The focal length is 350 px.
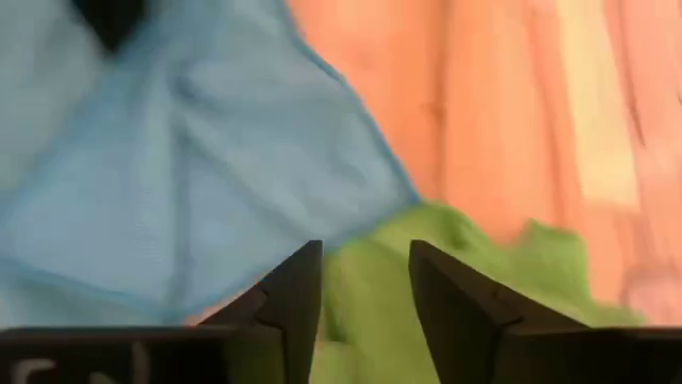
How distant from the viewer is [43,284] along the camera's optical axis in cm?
17.2

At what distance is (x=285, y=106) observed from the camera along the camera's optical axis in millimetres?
223

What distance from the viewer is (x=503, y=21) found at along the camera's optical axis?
274 millimetres

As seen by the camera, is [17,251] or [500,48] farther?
[500,48]

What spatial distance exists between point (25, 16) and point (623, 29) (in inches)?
17.87

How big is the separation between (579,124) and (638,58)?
0.10 meters

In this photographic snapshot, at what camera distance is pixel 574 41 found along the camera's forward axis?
0.899 ft

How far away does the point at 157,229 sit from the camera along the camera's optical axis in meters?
0.19

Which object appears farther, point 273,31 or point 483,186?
point 273,31

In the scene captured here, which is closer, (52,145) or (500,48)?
(52,145)

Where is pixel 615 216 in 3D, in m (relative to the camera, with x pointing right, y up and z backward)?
(0.179, -0.014, -0.220)

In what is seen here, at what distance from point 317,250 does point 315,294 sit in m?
0.01

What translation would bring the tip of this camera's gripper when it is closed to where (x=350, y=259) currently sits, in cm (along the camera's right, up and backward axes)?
(-0.5, -1.4, -6.0)

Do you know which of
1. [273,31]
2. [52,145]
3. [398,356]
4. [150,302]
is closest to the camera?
[398,356]

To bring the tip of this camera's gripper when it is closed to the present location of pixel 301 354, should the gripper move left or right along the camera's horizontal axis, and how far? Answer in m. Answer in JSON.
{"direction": "left", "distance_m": 0.018}

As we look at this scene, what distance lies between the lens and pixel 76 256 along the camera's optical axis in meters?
0.18

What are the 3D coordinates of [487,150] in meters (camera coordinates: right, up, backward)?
(0.099, 0.029, -0.228)

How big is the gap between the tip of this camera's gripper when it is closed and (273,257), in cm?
9.3

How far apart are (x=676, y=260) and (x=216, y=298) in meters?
0.28

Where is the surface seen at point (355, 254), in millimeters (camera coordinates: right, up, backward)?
(8, -30, -171)

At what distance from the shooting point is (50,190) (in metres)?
0.19

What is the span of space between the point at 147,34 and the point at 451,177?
0.737 ft

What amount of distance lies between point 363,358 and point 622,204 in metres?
0.20

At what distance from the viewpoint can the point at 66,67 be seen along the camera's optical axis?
0.22m

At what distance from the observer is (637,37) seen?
283mm

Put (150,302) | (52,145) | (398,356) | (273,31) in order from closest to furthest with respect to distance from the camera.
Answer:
(398,356), (150,302), (52,145), (273,31)

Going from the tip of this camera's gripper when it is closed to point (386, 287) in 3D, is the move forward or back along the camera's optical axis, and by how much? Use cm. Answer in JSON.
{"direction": "forward", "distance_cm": 5.0}
